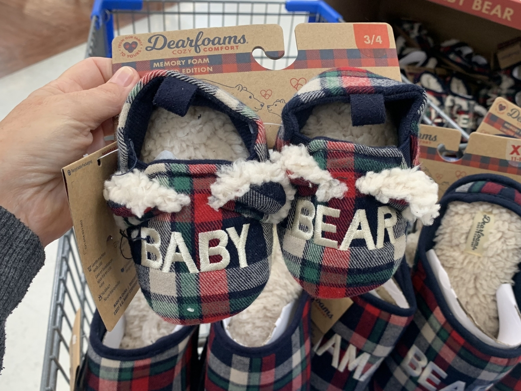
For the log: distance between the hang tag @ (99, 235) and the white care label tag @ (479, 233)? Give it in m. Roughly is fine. 0.24m
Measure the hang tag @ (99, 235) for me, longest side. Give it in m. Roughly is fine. 0.09m
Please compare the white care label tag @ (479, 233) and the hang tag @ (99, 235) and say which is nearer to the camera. The hang tag
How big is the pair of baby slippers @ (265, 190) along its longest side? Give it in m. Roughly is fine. 0.15m
